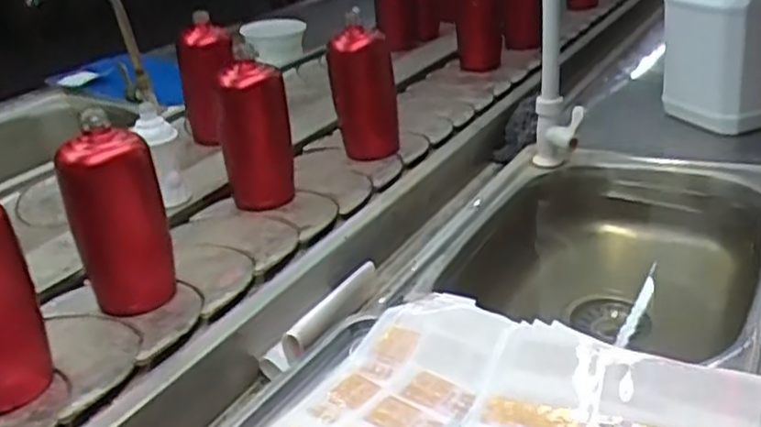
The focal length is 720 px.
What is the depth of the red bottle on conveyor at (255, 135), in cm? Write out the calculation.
Edges: (247, 58), (263, 210)
Real size ≈ 18.5 cm
Size in pixels = sqrt((263 - 247)^2 + (210 - 58)^2) = 153 px
Distance = focal length * real size / size in pixels = 720 * 18.5 / 153 = 87.1 cm
